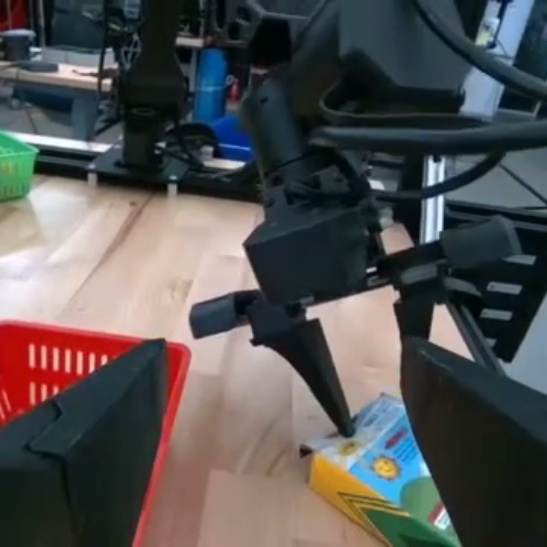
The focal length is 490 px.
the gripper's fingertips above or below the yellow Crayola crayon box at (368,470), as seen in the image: Above.
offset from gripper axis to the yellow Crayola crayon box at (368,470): Right 55 mm, down 125 mm.
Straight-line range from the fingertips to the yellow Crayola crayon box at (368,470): 174 mm.
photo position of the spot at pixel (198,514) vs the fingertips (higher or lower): Lower.
